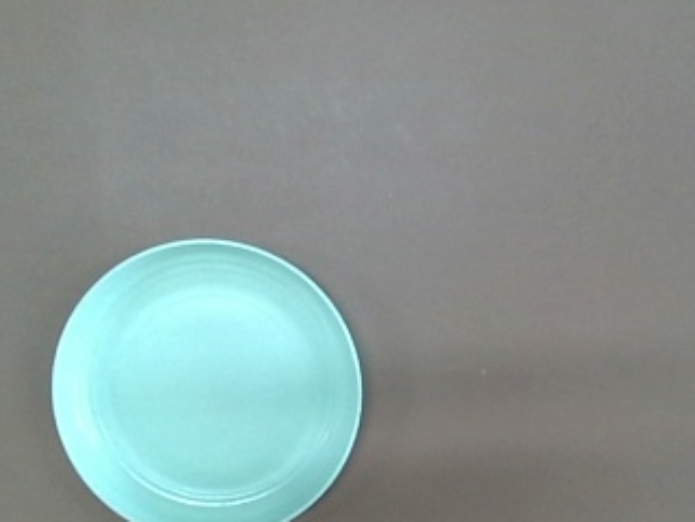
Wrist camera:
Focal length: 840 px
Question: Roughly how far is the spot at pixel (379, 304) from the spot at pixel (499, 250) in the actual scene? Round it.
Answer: The straight-line distance between the spot at pixel (379, 304) and the spot at pixel (499, 250) is 9 cm.

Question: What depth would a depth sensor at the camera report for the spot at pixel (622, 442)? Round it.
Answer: The camera sees the spot at pixel (622, 442) at a depth of 56 cm.

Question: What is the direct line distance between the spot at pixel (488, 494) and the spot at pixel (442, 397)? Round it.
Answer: The direct distance between the spot at pixel (488, 494) and the spot at pixel (442, 397) works out to 8 cm.

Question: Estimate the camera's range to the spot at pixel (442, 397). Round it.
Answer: The range from the camera to the spot at pixel (442, 397) is 56 cm.

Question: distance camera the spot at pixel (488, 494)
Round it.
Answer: From the lens, the spot at pixel (488, 494) is about 56 cm away.

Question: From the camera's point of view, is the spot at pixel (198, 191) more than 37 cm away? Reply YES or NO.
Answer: YES

